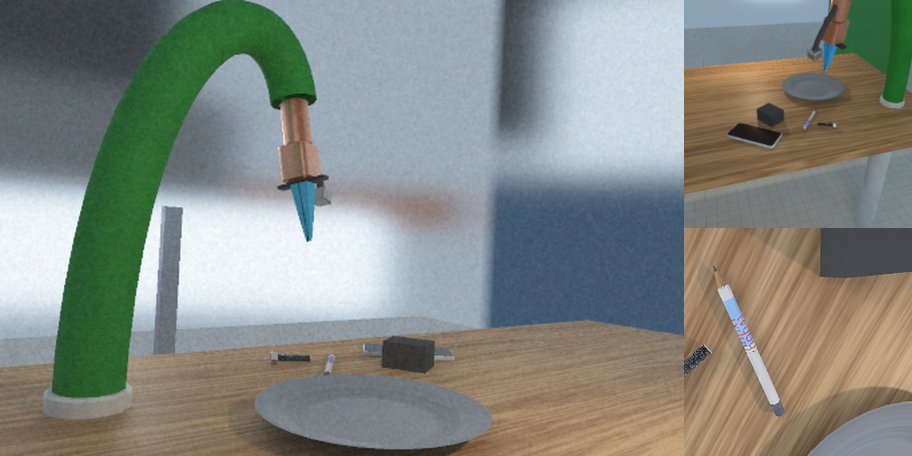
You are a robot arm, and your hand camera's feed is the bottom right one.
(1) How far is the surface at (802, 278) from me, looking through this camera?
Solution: Somewhere near 28.0 centimeters.
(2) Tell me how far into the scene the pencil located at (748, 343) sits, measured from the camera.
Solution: That's 26.3 centimeters.
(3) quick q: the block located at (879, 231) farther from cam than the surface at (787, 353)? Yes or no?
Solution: no
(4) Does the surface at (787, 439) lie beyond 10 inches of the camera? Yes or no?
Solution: yes
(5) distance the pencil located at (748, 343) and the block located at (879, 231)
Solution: Just about 12.7 centimeters.
